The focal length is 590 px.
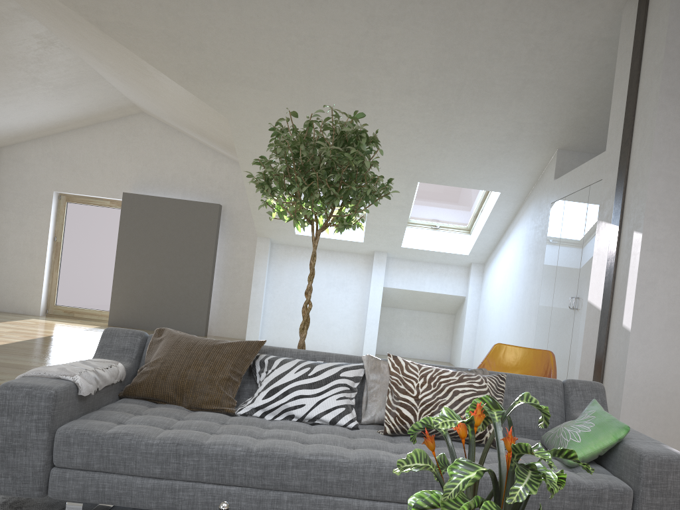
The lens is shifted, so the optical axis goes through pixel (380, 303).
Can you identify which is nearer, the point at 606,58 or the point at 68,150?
the point at 606,58

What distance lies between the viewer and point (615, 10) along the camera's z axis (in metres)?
4.77

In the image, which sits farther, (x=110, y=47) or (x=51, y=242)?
(x=51, y=242)

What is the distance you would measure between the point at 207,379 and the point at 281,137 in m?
1.31

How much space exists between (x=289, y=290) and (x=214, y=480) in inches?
293

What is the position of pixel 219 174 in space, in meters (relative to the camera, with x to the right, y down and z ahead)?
(-2.79, -2.24, 10.20)

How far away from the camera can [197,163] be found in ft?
33.4

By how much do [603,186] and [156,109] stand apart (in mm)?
7020

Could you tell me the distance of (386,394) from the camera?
2.70 meters

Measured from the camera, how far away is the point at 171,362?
265cm

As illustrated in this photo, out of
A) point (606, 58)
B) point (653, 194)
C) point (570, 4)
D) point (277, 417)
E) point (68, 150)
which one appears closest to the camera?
point (277, 417)

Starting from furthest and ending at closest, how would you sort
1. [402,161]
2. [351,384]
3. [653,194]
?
[402,161] → [653,194] → [351,384]

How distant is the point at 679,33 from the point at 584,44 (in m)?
1.26

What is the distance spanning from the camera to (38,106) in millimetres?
8892

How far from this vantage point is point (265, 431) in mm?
2367

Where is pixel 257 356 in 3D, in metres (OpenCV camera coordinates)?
(-0.60, 0.25, 2.86)

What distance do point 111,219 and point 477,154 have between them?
6.85 meters

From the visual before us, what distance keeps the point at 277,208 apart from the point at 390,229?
215 inches

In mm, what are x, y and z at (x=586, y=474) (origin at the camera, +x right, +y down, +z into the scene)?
(788, 653, 2256)

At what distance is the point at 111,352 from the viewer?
282 centimetres

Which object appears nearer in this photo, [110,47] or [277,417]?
[277,417]

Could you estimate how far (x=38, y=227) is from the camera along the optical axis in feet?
33.1

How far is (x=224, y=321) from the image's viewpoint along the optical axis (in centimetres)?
1024
